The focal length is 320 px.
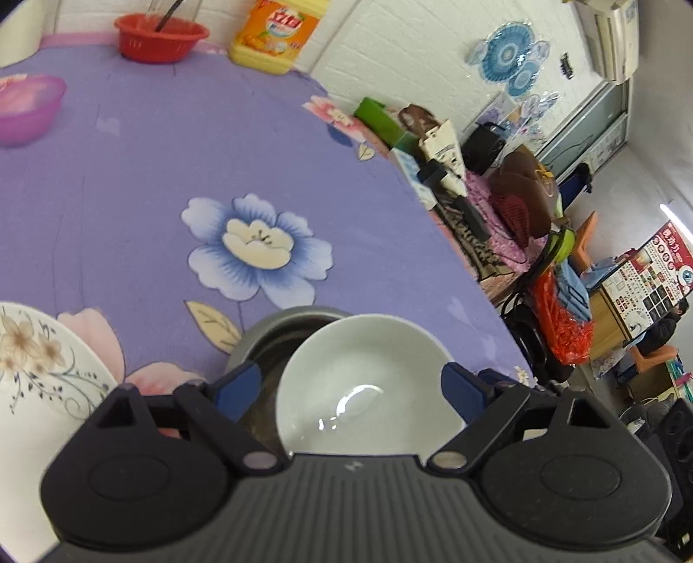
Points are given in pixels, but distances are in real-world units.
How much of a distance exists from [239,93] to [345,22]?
1.375 feet

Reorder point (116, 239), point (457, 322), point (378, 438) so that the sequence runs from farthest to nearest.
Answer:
1. point (457, 322)
2. point (116, 239)
3. point (378, 438)

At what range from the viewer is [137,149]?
9.66 inches

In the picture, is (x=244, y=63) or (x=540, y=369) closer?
(x=244, y=63)

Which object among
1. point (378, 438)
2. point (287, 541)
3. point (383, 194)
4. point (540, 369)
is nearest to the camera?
point (287, 541)

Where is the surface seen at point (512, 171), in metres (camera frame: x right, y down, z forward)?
(0.690, -0.523, 1.256)

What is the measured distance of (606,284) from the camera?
2.020 m

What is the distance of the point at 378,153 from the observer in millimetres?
537

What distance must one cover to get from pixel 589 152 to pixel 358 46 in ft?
8.759

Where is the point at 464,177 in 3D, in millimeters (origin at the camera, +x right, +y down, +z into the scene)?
(364, -381, 1019)

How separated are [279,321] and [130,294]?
0.108 meters

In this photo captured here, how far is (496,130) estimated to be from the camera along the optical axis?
51.08 inches

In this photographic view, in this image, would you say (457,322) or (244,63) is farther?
(244,63)

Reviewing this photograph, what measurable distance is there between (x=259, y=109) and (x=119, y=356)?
41.1cm

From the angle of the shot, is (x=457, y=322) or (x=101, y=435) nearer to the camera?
(x=101, y=435)

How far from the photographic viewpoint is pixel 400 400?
0.176 meters

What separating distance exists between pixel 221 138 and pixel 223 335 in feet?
0.831

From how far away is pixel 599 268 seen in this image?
228.1 cm

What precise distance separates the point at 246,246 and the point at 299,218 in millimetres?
78

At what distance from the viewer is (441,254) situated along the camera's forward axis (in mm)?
452

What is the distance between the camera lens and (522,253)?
41.53 inches

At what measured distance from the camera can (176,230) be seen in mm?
227

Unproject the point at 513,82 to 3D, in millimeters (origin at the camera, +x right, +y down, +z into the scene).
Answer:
(676, -897, 1075)
